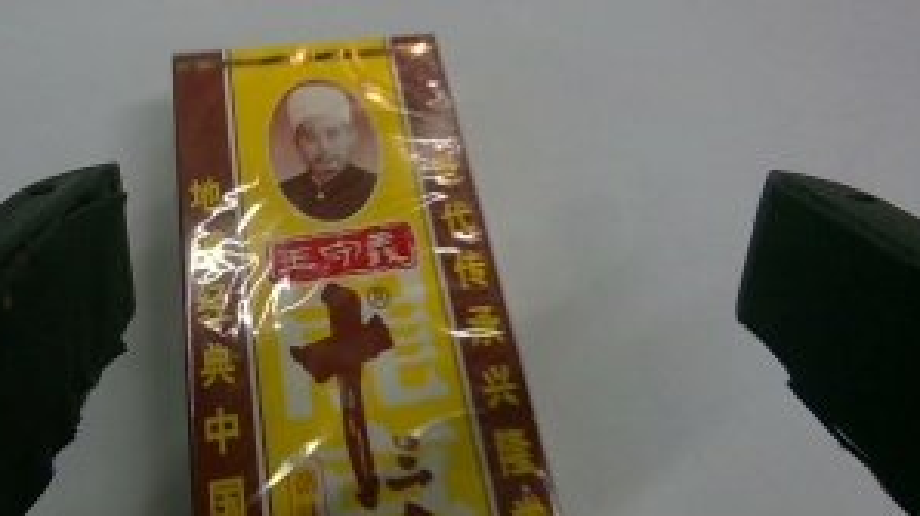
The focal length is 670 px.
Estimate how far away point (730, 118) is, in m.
0.177
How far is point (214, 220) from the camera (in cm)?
12.4
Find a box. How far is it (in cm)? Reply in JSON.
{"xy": [365, 443], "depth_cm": 10.9}
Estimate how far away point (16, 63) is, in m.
0.164
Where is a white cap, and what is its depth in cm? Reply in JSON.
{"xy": [316, 100], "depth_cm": 13.9}
